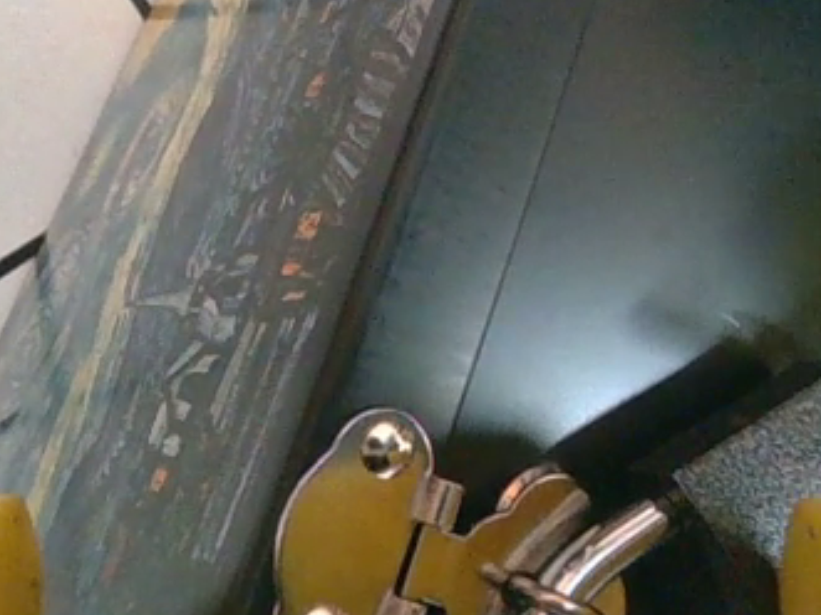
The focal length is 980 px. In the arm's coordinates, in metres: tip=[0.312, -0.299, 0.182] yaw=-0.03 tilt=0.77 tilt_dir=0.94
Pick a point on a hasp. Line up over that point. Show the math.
Hasp: at (375, 571)
Where the gripper would land: (406, 548)
Offset right in the picture ~ -0.007 m
Offset up in the picture ~ 0.000 m
Picture right, in the arm's axes = (cos(yaw), sin(yaw)) = (cos(-0.03), sin(-0.03)) = (1.000, -0.030)
Picture up, in the arm's axes = (-sin(yaw), cos(yaw)) = (0.030, 1.000)
Move = offset right * picture right + offset up * picture up = -0.007 * (1.000, -0.030) + 0.000 * (0.030, 1.000) = (-0.007, 0.000) m
New position = tip + move = (0.312, -0.299) + (-0.007, 0.000) = (0.305, -0.299) m
Distance to move = sqrt((-0.007)**2 + 0.000**2) = 0.007 m
Lined up already (within 0.02 m)? 0.007 < 0.02, so yes
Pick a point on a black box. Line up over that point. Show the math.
Black box: at (720, 88)
Where the gripper would land: (406, 548)
Offset right in the picture ~ 0.038 m
Offset up in the picture ~ 0.048 m
Picture right, in the arm's axes = (cos(yaw), sin(yaw)) = (cos(-0.03), sin(-0.03)) = (1.000, -0.030)
Picture up, in the arm's axes = (-sin(yaw), cos(yaw)) = (0.030, 1.000)
Move = offset right * picture right + offset up * picture up = 0.038 * (1.000, -0.030) + 0.048 * (0.030, 1.000) = (0.039, 0.047) m
New position = tip + move = (0.312, -0.299) + (0.039, 0.047) = (0.351, -0.252) m
Distance to move = sqrt(0.039**2 + 0.047**2) = 0.061 m
Lined up already (within 0.02 m)? 0.061 >= 0.02, so no
